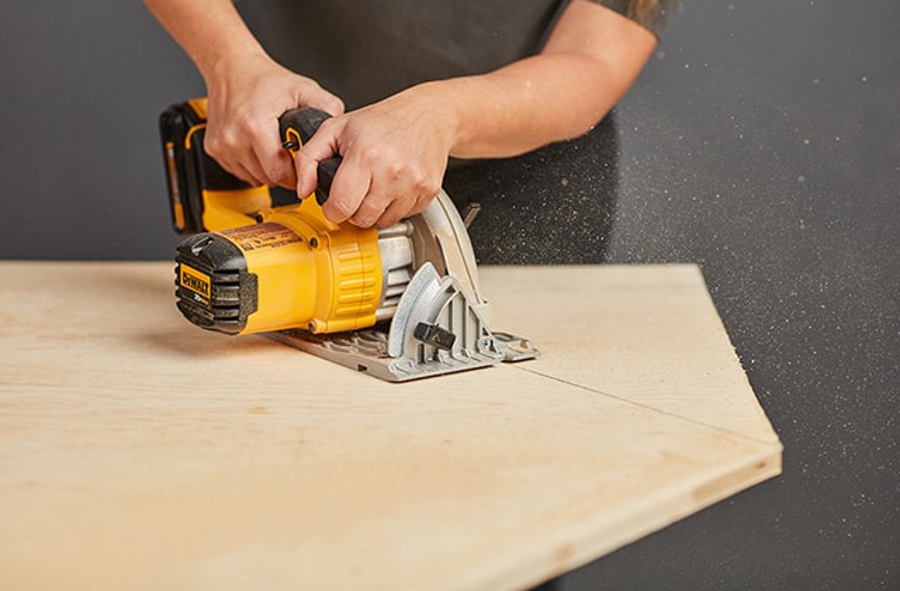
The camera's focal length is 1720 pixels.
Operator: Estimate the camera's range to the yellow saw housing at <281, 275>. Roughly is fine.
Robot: Seen from the camera, the yellow saw housing at <281, 275> lies at a depth of 1.2 m.
